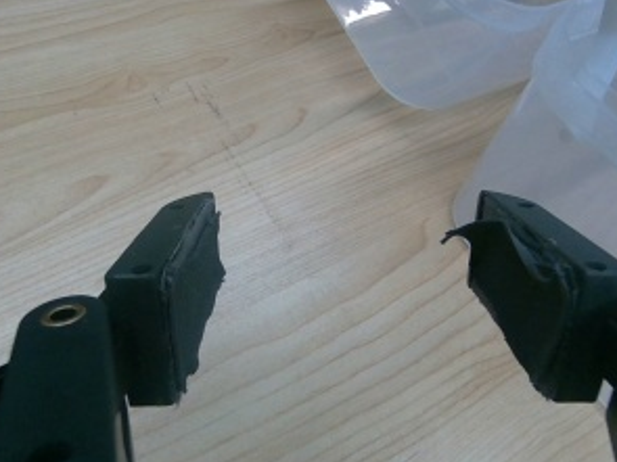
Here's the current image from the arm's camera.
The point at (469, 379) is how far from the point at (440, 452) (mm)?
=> Approx. 34 mm
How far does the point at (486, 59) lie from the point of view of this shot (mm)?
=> Approx. 257 mm
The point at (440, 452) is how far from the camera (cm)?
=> Approx. 17.7 cm
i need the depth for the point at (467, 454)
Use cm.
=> Approx. 17.8 cm
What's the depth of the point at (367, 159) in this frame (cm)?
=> Approx. 25.4 cm
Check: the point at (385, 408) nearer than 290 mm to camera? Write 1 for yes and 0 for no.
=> 1
